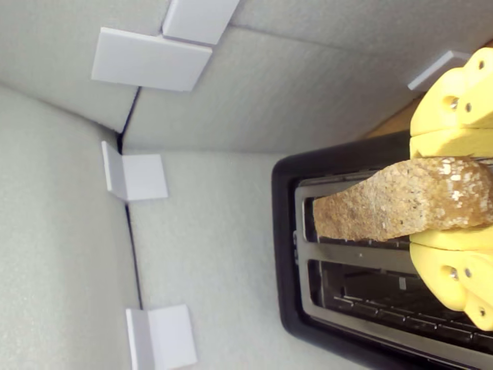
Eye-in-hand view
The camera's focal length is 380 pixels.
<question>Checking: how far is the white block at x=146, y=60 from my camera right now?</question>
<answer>About 43.4 centimetres.</answer>
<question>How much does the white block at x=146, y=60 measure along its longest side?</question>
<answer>About 12.4 centimetres.</answer>
